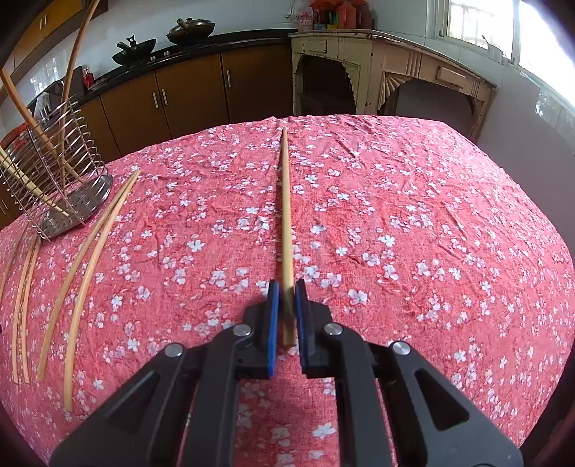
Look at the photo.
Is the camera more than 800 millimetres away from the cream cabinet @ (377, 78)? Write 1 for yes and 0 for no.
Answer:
0
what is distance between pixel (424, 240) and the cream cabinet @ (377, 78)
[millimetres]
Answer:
552 millimetres
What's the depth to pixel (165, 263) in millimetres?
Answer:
137 millimetres
